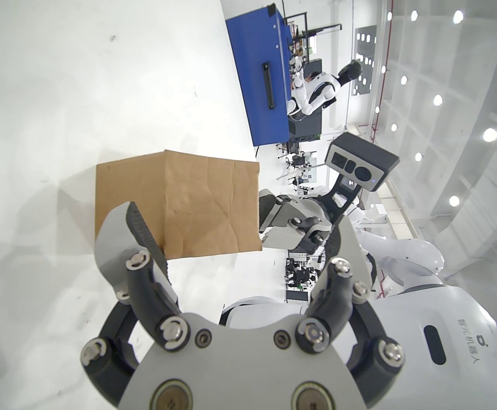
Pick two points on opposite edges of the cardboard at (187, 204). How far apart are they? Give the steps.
Actual size ≈ 14.2 cm
Edge pixels: (95, 207), (257, 202)
Size in pixels = √((257 - 95)² + (207 - 202)²) = 162 px
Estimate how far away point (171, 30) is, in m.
0.257
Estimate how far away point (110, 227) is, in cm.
8.2
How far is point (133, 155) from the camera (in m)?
0.196
